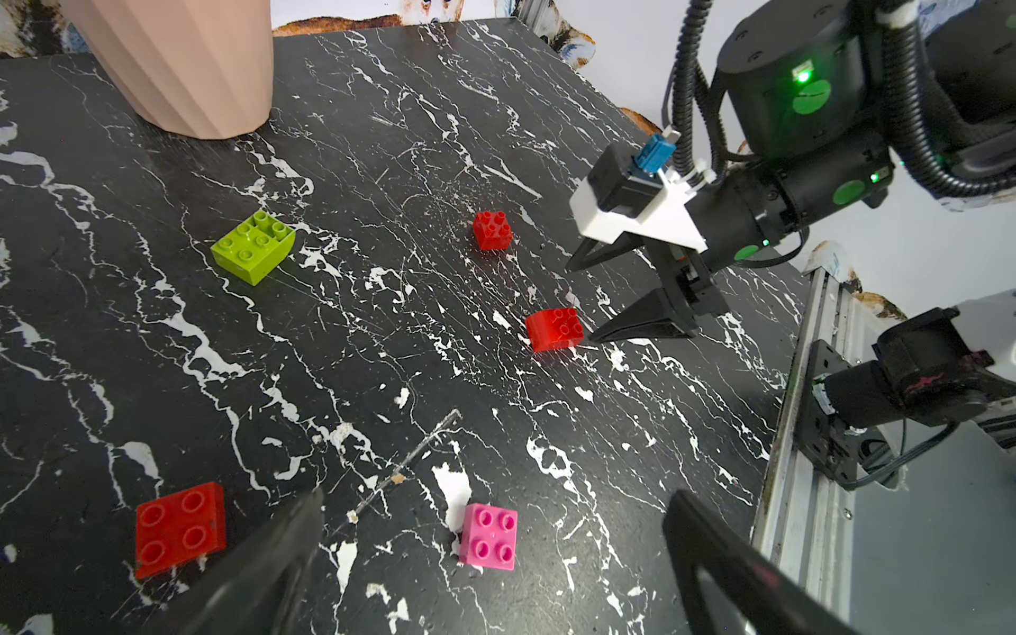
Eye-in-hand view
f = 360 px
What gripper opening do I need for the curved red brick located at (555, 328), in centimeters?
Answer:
3.5 centimeters
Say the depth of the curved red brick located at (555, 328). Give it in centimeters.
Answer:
31.6 centimeters
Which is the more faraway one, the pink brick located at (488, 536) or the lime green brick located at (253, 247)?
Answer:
the lime green brick
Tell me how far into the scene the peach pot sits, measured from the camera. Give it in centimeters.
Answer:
25.6 centimeters
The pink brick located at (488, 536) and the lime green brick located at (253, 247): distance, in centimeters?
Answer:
25.4 centimeters
